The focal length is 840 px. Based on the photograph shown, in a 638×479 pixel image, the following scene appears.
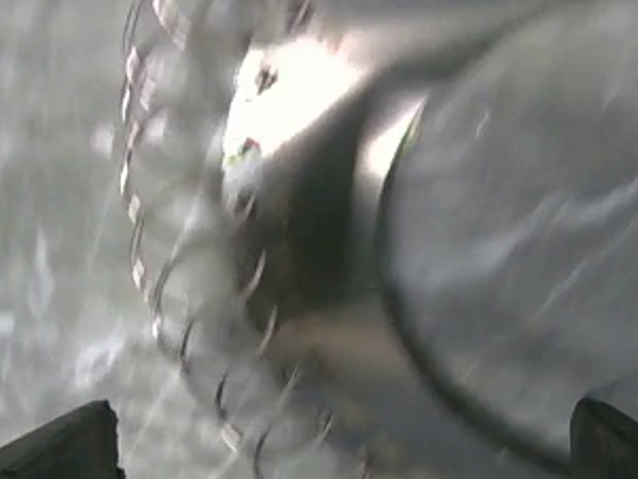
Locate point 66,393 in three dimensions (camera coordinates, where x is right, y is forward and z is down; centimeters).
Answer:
(-5.6, 18.6, 3.4)

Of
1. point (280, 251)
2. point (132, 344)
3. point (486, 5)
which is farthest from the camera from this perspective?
point (132, 344)

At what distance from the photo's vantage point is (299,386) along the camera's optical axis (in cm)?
16.3

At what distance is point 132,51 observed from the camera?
141mm

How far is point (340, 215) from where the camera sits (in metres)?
0.14

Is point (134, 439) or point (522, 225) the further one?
point (134, 439)

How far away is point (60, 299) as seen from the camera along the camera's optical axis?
17.3 cm

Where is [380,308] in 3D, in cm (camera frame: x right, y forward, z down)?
(1.1, 14.8, 1.2)

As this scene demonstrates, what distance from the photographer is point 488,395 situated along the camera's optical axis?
149mm

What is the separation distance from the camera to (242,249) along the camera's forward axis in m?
0.15

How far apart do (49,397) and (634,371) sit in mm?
125

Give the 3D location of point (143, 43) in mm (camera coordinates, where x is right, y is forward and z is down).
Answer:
(-28, 140, -31)

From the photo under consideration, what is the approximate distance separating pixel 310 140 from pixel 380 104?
0.045ft

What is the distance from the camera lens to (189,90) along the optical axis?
5.54 inches

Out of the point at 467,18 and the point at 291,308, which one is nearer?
the point at 467,18

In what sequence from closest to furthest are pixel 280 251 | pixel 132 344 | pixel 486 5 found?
1. pixel 486 5
2. pixel 280 251
3. pixel 132 344

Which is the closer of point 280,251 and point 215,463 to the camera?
point 280,251

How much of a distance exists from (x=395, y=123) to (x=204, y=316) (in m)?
0.06

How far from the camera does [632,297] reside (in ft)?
0.43

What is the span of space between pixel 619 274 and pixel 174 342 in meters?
0.09

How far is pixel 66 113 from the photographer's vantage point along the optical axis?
5.94 inches

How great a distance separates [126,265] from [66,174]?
20 millimetres
